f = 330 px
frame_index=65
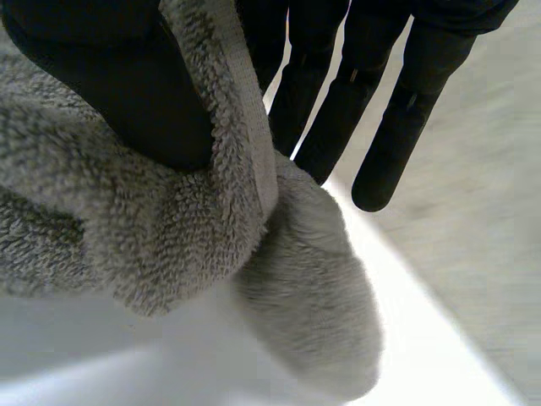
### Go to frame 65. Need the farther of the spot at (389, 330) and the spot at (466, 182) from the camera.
the spot at (466, 182)

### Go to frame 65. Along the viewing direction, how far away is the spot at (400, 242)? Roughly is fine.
roughly 19 inches

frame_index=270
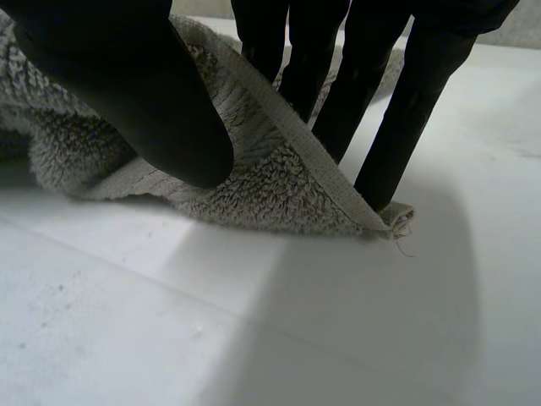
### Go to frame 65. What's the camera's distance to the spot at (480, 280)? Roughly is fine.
roughly 16 inches

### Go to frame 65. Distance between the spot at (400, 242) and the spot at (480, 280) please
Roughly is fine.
roughly 4 inches

